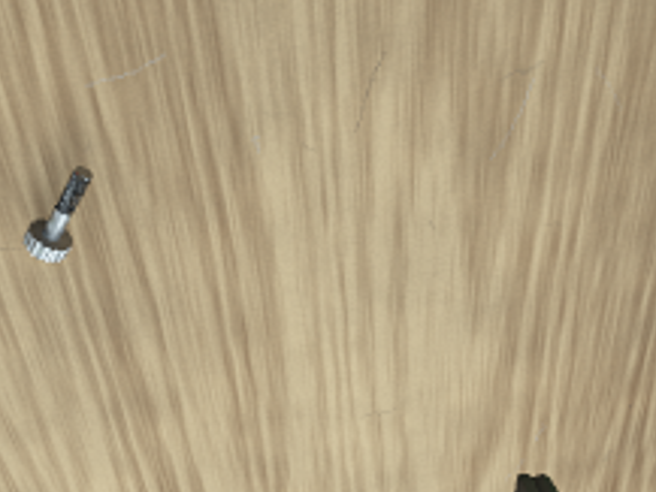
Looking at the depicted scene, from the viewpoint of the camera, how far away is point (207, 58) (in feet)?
0.487

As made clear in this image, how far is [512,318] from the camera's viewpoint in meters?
0.208

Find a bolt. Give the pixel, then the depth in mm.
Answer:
[52,227], 156 mm

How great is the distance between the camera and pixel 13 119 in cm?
14.7

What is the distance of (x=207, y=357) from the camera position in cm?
19.6

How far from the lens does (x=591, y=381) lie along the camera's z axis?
8.99 inches

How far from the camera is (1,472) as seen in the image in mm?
207
